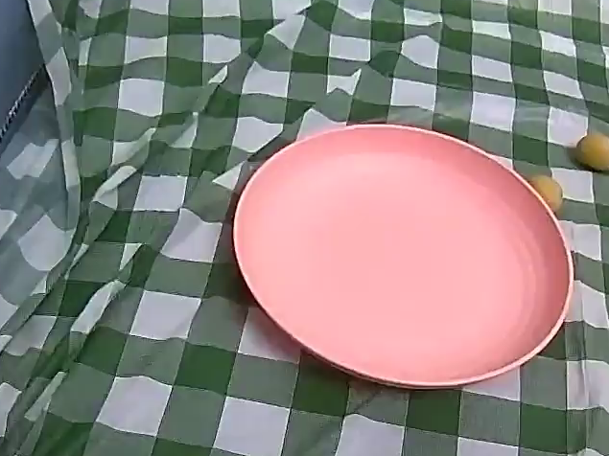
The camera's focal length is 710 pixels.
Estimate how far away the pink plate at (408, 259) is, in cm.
40.7
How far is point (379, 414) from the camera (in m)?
0.36
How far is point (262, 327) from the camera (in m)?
0.39
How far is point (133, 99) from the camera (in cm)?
48.1
